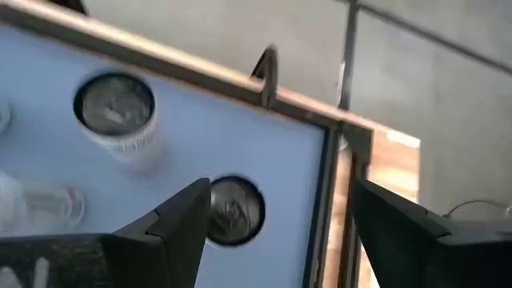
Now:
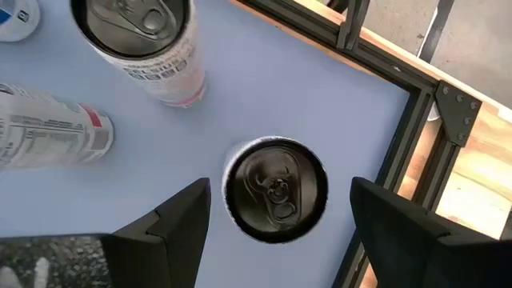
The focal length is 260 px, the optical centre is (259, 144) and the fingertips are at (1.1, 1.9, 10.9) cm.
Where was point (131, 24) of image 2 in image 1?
[115, 113]
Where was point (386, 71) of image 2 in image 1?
[302, 118]
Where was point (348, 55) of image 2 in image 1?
[272, 110]
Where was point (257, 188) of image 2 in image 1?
[217, 210]
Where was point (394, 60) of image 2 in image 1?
[307, 109]
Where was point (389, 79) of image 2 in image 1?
[306, 123]
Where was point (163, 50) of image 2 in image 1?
[138, 130]
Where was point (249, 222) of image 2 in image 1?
[215, 234]
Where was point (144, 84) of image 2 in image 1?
[121, 155]
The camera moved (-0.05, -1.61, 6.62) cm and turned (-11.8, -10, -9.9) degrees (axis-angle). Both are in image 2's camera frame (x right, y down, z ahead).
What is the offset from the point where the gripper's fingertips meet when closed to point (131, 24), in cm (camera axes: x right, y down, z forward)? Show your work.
Match in image 1: (115, 113)
Lens distortion: small
Without the rotation = (115, 113) rotated by (11.8, 10, 9.9) degrees = (175, 41)
Shift in x = 175 − 131 = 44 px
Pixels from centre = 175 − 259 = -84 px
Depth = (focal length × move right − pixels from centre × move ahead) ÷ shift = (260 × (-0.05) − (-84) × 6.62) ÷ 44 = (-13 − (-556.08)) ÷ 44 = 543.08 ÷ 44 = 12.3 cm
Right of the camera = (x − centre x) × depth ÷ focal length = (131 − 259) × 12.3 ÷ 260 = -6.1 cm
Down from the camera = (y − centre y) × depth ÷ focal length = (24 − 144) × 12.3 ÷ 260 = -5.7 cm
From the fingertips = (right, down, depth) − fingertips = (-6.1, -5.7, 12.3) − (1.1, 1.9, 10.9) = (-7.2, -7.6, 1.4) cm
Would closing now pinch that exact spot? no
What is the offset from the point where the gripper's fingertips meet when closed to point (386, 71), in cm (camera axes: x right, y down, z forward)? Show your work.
Match in image 1: (302, 118)
Lens distortion: small
Without the rotation = (302, 118) rotated by (11.8, 10, 9.9) degrees = (362, 72)
Shift in x = 362 − 386 = -24 px
Pixels from centre = 362 − 259 = 103 px
Depth = (focal length × move right − pixels from centre × move ahead) ÷ shift = (260 × (-0.05) − 103 × 6.62) ÷ (-24) = (-13 − 681.86) ÷ (-24) = -694.86 ÷ (-24) = 29.0 cm
Right of the camera ≈ 14.3 cm
Down from the camera ≈ -8.3 cm
From the fingertips = (right, down, depth) − fingertips = (14.3, -8.3, 29.0) − (1.1, 1.9, 10.9) = (13.2, -10.2, 18.1) cm
Would closing now pinch that exact spot? no
